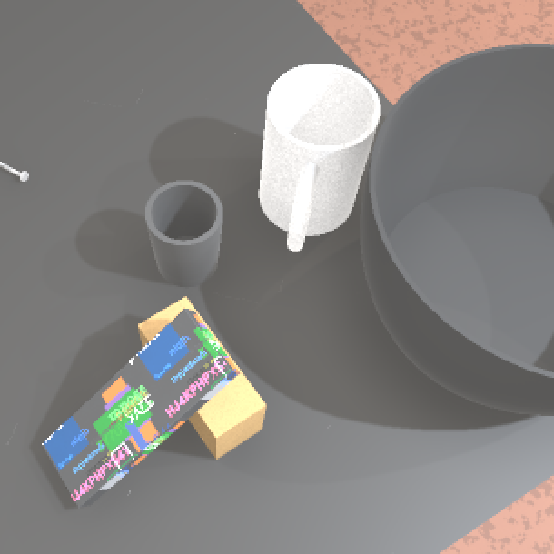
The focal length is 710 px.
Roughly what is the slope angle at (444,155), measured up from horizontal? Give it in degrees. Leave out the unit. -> 71
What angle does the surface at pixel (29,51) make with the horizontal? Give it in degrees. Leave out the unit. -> 0
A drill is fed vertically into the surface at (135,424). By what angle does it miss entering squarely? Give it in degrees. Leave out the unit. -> 31
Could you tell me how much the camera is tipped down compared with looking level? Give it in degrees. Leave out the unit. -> 60
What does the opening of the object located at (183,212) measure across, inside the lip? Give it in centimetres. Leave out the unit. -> 3.9
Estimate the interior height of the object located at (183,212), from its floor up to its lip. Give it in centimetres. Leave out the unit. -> 5.2
